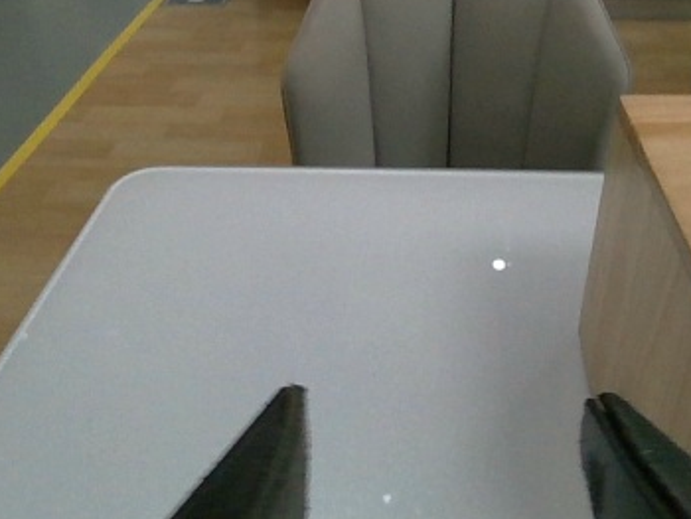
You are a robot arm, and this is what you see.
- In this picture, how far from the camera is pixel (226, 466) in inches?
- From the viewpoint of this photo, pixel (226, 466) is 3.2 inches away.
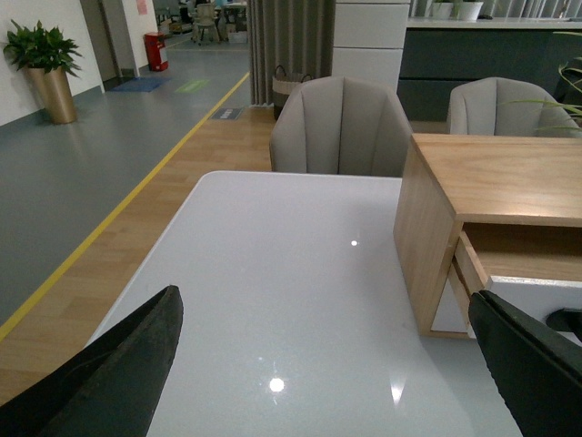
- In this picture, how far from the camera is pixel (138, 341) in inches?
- From the viewpoint of this photo, pixel (138, 341) is 3.0 inches away.
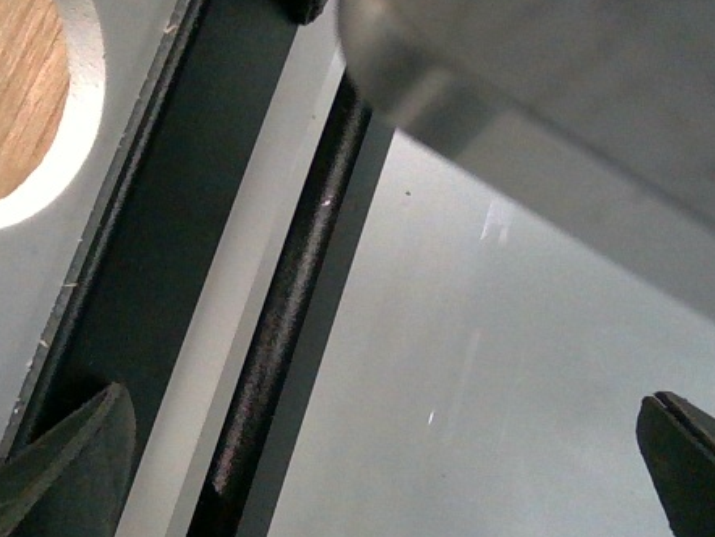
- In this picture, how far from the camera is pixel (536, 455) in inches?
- From the viewpoint of this photo, pixel (536, 455) is 9.3 inches away.
